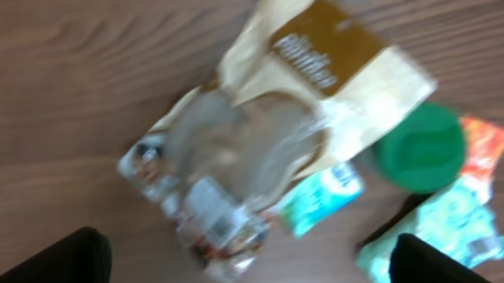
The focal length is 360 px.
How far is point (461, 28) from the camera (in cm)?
33.7
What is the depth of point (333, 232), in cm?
34.1
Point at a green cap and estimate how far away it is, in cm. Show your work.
Position in the image: (420, 152)
Edges: (393, 180), (459, 124)
Size in pixels = √((459 - 393)² + (180 - 124)²) = 87 px
True size ≈ 6.1 cm
Distance = focal length × true size / size in pixels = 360 × 6.1 / 87 = 25.2 cm
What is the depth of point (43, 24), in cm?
32.0
